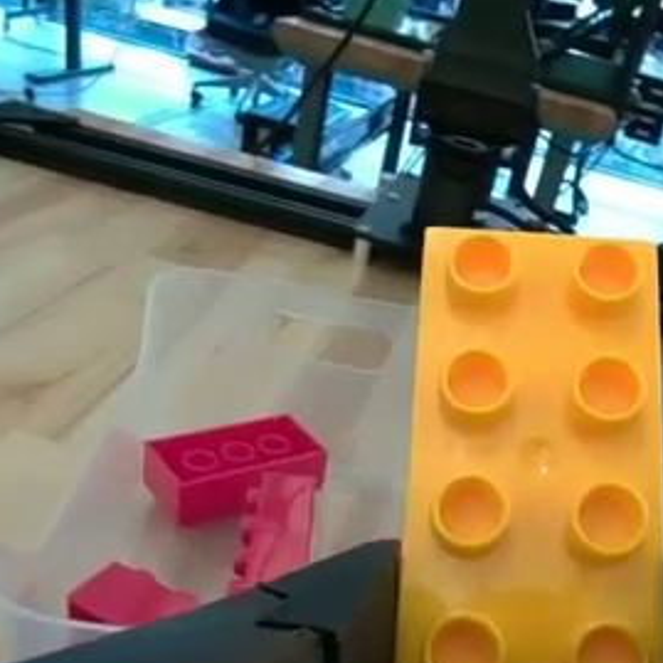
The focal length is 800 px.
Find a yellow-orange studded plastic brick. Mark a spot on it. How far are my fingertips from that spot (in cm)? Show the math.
Where the fingertips would meet: pixel (513, 581), depth ≈ 11.0 cm
Yellow-orange studded plastic brick: pixel (533, 619), depth ≈ 9.2 cm
Ahead = object depth - fingertip depth = 9.2 - 11.0 = -1.8 cm
Right of the fingertips ≈ 0.1 cm
Down from the fingertips ≈ 0.2 cm
Total distance = sqrt(ahead^2 + right^2 + down^2) = sqrt((-1.8)^2 + 0.1^2 + 0.2^2) = 1.8 cm
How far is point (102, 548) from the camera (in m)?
0.290
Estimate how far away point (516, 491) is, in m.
0.097
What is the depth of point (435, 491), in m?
0.098
